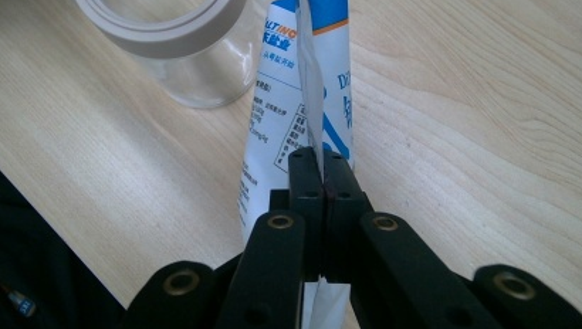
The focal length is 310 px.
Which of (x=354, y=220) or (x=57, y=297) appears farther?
(x=57, y=297)

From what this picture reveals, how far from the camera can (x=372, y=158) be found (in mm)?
218

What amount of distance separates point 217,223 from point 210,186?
26 mm

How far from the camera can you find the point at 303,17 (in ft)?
0.30

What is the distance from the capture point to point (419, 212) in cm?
21.3

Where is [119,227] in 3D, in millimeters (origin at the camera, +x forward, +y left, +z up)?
(210, 117, -43)

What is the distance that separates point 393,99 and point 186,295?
20.7cm

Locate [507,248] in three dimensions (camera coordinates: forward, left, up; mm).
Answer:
(209, -147, -57)

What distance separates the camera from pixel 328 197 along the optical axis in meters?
0.08

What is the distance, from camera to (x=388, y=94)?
225mm

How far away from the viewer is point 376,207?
213 millimetres

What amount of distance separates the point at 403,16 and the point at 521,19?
9.0 centimetres

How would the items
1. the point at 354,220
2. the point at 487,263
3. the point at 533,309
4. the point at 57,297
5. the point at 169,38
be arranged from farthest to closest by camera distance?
the point at 57,297, the point at 487,263, the point at 169,38, the point at 354,220, the point at 533,309

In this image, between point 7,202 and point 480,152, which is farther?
point 7,202

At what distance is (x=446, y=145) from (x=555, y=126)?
8.2cm

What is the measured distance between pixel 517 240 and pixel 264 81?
207 mm

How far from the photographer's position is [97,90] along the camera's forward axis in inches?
8.86

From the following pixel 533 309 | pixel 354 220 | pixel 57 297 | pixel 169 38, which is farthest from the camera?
pixel 57 297

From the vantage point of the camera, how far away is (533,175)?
0.22 m

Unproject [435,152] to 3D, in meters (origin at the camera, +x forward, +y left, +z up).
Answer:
(0.219, -0.102, 0.009)

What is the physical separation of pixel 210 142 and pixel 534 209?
0.757ft

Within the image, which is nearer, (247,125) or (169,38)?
(169,38)

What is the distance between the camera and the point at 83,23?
23.3 centimetres
